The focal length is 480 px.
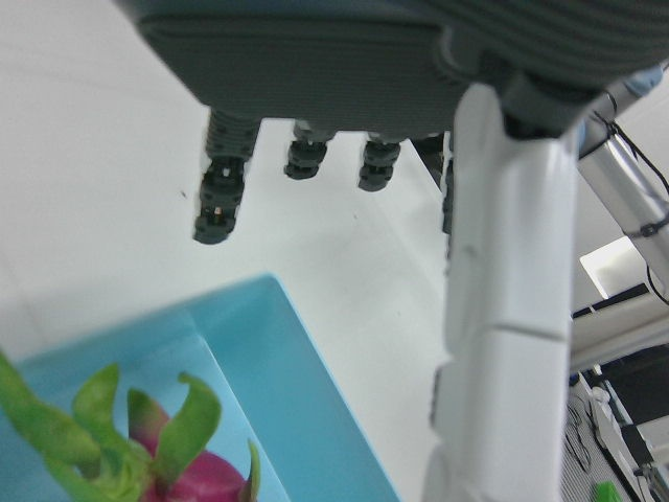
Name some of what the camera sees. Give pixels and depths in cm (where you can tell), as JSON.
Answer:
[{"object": "fruit", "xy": [179, 472]}, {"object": "bin wall", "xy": [294, 388], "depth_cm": 39.0}]

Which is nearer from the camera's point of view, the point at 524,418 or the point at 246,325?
the point at 524,418

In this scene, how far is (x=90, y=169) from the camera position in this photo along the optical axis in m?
0.456

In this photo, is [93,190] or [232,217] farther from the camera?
[93,190]

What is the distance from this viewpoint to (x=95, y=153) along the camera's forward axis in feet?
1.547

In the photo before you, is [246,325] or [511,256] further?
[246,325]

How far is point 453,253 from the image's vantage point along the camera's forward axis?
0.085m

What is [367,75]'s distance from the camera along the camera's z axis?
9.3 cm

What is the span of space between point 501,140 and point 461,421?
4.5 centimetres

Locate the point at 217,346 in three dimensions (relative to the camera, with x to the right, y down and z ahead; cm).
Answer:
(-10.2, 8.4, 41.6)

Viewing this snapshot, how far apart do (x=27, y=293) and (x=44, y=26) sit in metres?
0.329

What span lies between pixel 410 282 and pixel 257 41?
782 millimetres

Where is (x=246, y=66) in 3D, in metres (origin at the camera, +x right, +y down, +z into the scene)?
(-0.017, -0.034, 0.091)

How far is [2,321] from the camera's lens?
0.328 m

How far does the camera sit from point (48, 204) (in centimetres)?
40.5

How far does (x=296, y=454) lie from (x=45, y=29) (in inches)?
19.86

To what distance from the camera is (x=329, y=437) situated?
37.8cm

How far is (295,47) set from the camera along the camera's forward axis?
8.6 cm
